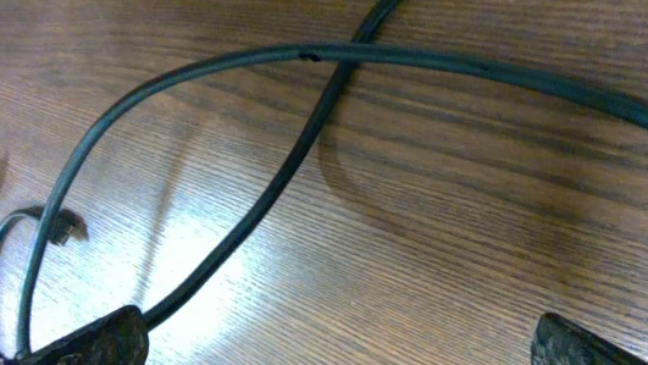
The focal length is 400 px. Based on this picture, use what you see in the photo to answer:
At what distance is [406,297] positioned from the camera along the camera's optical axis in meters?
0.137

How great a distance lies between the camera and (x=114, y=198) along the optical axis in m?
0.222

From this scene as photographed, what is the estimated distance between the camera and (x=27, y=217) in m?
0.270

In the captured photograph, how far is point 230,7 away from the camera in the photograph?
7.03 inches

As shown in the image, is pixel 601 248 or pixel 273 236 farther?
pixel 273 236

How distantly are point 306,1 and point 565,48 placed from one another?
0.096 metres

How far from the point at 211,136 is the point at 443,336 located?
5.07 inches

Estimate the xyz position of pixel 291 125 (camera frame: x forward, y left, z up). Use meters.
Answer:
(0.162, 0.013, 0.023)

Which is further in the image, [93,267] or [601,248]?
[93,267]

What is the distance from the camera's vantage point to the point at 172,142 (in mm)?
198

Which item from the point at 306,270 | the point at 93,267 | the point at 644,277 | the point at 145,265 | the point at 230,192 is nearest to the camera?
the point at 644,277

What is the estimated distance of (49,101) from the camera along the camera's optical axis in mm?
256

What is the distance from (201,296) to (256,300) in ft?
0.109

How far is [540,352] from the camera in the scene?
0.295 feet

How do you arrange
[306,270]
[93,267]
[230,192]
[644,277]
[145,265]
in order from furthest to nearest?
[93,267] > [145,265] > [230,192] > [306,270] > [644,277]

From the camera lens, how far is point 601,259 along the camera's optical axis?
10.8 centimetres

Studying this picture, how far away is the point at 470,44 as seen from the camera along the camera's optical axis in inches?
4.96

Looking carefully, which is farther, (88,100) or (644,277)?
(88,100)

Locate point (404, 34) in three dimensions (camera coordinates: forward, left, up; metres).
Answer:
(0.137, -0.028, 0.052)

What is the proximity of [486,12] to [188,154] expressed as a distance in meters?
0.141

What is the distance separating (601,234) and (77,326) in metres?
0.273

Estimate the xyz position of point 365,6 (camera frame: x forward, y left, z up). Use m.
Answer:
(0.145, -0.015, 0.065)
